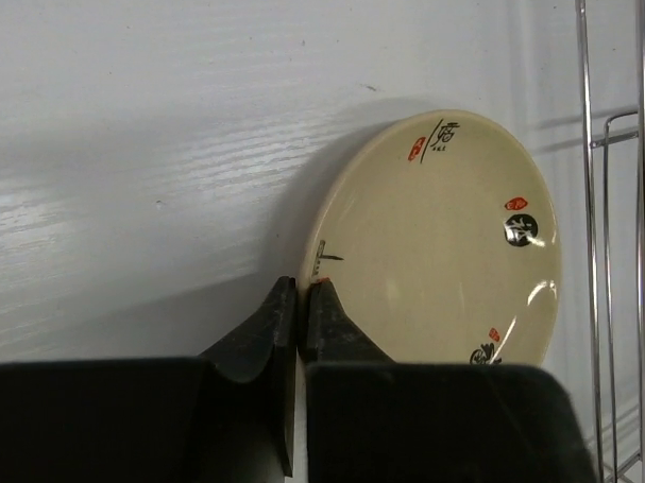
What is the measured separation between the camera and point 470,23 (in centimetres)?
18.5

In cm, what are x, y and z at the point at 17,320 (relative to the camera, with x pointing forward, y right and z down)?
(11.9, -8.8, 2.3)

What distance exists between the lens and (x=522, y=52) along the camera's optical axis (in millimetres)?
201

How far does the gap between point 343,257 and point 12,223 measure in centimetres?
10.3

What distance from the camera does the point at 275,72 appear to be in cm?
14.7

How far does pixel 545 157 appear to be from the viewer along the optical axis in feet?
0.71

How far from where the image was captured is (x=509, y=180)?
18.4cm

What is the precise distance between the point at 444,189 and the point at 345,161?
45 mm

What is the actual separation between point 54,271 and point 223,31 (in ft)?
0.30

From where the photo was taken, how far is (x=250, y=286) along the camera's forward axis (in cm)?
15.0

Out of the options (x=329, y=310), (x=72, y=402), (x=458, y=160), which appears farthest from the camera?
(x=458, y=160)

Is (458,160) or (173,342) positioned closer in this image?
(173,342)

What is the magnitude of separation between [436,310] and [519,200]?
0.06m

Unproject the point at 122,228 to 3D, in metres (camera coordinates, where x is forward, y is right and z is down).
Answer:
(0.129, -0.062, -0.004)

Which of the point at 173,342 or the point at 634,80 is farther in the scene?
the point at 634,80

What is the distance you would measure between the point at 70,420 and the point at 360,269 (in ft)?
0.43

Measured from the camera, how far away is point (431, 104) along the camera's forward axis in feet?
0.59

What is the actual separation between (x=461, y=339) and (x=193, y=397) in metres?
0.17

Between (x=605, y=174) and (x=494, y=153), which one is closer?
(x=494, y=153)

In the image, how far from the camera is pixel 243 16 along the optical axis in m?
0.14

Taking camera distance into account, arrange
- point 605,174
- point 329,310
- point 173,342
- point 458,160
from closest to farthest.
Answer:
point 329,310, point 173,342, point 458,160, point 605,174

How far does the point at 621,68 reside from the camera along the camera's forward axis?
9.35 inches

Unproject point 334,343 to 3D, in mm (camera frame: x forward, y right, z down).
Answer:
(88, 2, 22)
